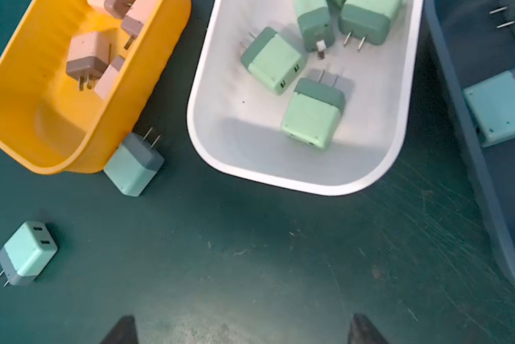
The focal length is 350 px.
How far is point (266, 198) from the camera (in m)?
0.32
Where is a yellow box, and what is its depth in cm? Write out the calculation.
Location: (5, 107)
Edge pixels: (24, 15), (154, 86)
Size in the image = √((154 - 24)² + (86 - 15)²) = 148 px
Actual size ≈ 16.6 cm
Depth = focal length × actual size / size in the image = 350 × 16.6 / 148 = 39.3 cm
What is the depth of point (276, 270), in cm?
29.9
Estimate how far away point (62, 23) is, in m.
0.41
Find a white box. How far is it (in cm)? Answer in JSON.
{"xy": [222, 132], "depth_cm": 32.2}
